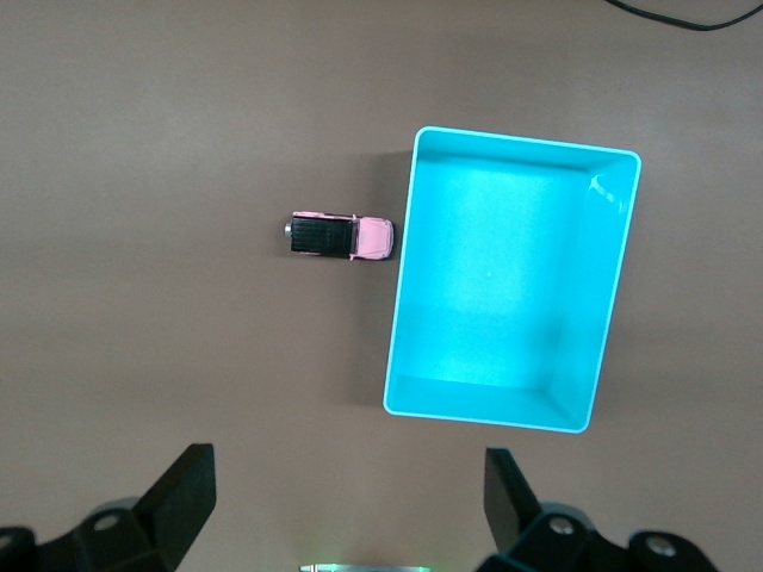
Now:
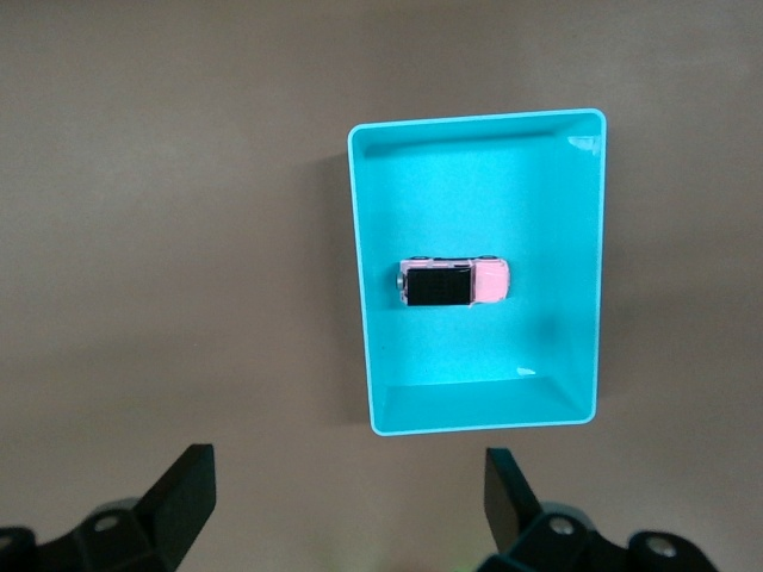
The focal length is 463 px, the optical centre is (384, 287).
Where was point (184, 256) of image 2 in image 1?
[232, 219]
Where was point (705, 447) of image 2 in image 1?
[675, 481]
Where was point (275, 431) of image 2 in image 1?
[282, 400]
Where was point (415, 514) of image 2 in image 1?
[398, 503]
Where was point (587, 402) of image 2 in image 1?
[581, 415]
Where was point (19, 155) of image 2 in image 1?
[99, 98]
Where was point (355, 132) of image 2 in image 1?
[423, 132]
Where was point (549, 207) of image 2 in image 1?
[573, 235]
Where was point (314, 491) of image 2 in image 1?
[307, 465]
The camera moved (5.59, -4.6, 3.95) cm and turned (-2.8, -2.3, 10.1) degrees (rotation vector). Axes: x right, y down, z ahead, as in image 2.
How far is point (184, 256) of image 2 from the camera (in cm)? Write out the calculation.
Same point in image 1: (232, 219)
Lens distortion: small
With the camera's turn undone = (232, 219) rotated by (2.8, 2.3, -10.1) degrees = (240, 223)
Parallax in x = 240 − 184 = 56 px
Pixels from centre = 240 − 384 = -144 px
Depth = (focal length × move right − pixels from centre × move ahead) ÷ parallax = (463 × 5.59 − (-144) × 3.95) ÷ 56 = (2588.17 − (-568.8)) ÷ 56 = 3156.97 ÷ 56 = 56.4 cm
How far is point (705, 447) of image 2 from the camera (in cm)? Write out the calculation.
Same point in image 1: (675, 481)
Lens distortion: small
With the camera's turn undone = (675, 481) rotated by (2.8, 2.3, -10.1) degrees = (725, 404)
Parallax in y = 404 − 447 = -43 px
Pixels from centre = 404 − 287 = 117 px
Depth = (focal length × move down − pixels from centre × move ahead) ÷ parallax = (463 × (-4.6) − 117 × 3.95) ÷ (-43) = (-2129.8 − 462.15) ÷ (-43) = -2591.95 ÷ (-43) = 60.3 cm
